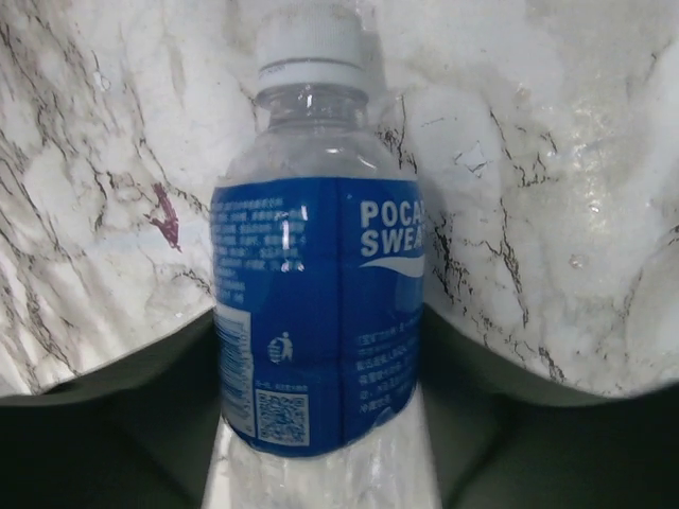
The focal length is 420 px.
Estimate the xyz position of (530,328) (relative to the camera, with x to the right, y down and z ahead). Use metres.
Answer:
(0.068, 0.025, 0.149)

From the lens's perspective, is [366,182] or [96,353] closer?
[366,182]

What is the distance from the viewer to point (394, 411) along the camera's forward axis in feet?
0.367

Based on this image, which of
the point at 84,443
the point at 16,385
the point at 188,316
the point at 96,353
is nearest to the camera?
the point at 84,443

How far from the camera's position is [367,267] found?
0.323 ft

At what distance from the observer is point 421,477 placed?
7.32 inches

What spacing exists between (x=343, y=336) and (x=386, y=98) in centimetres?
8.0

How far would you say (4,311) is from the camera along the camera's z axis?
0.707ft

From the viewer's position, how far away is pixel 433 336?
0.115 metres

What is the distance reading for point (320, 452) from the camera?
10.3 centimetres

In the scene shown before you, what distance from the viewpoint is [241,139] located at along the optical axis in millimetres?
151

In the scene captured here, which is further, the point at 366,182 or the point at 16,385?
the point at 16,385

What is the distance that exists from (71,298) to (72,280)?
1.1 cm

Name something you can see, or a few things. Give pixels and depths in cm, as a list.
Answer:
- white cap [310, 48]: 10.6 cm
- blue-labelled bottle [317, 319]: 9.6 cm

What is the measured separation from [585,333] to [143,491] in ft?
0.463

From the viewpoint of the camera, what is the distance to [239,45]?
14.0 cm

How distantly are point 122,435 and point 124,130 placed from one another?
130mm

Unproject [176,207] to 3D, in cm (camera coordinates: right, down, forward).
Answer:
(-6.7, -2.1, 16.8)
